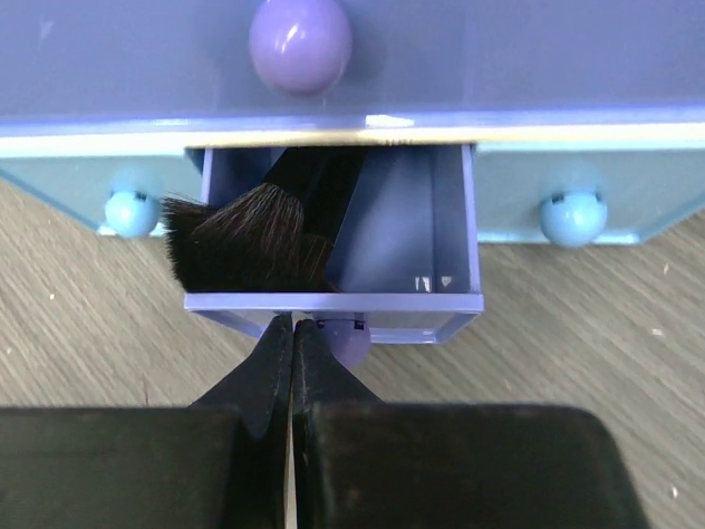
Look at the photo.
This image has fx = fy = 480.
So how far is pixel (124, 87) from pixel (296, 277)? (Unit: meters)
~0.064 m
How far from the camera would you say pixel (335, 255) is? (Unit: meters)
I'd estimate 0.158 m.
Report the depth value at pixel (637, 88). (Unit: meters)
0.108 m.
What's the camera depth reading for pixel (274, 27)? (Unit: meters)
Somewhere near 0.084 m.
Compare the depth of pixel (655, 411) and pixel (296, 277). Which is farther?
That's pixel (655, 411).
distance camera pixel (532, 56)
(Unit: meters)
It's 0.098 m away.
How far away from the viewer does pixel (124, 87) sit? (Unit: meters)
Looks like 0.111 m.
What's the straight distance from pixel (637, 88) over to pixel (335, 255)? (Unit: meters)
~0.089 m
